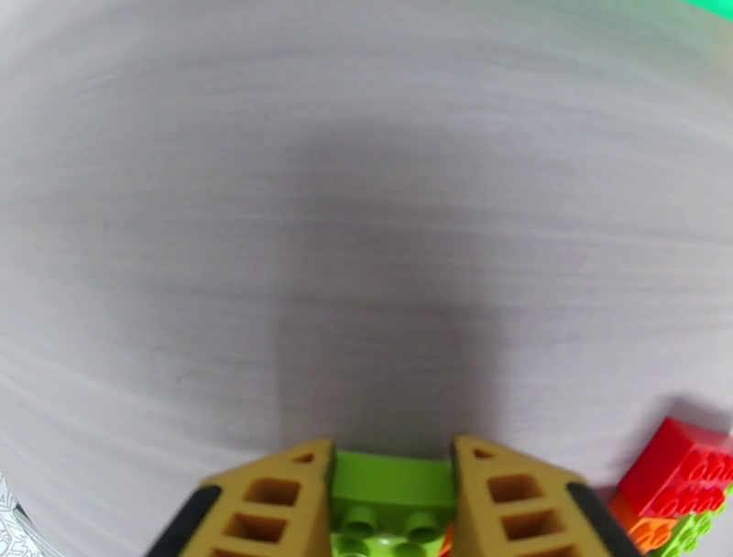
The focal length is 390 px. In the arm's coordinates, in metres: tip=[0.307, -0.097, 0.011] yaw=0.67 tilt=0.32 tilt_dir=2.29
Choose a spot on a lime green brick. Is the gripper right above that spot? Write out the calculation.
Lime green brick: at (392, 486)
Going straight down, the gripper lands at: (392, 453)
Error right in the image ≈ 0.000 m
Error up in the image ≈ 0.001 m
Image right, in the arm's axes = (cos(yaw), sin(yaw)) = (cos(0.67), sin(0.67)) = (0.784, 0.621)
Image up, in the arm's axes = (-sin(yaw), cos(yaw)) = (-0.621, 0.784)
Move = error right × image right + error up × image up = 0.000 × (0.784, 0.621) + 0.001 × (-0.621, 0.784) = (-0.001, 0.001) m
Target = tip + move = (0.307, -0.097) + (-0.001, 0.001) = (0.306, -0.096) m
Length of the move = √((-0.001)² + 0.001²) = 0.001 m
Lined up (within 0.02 m)? 0.001 < 0.02, so yes
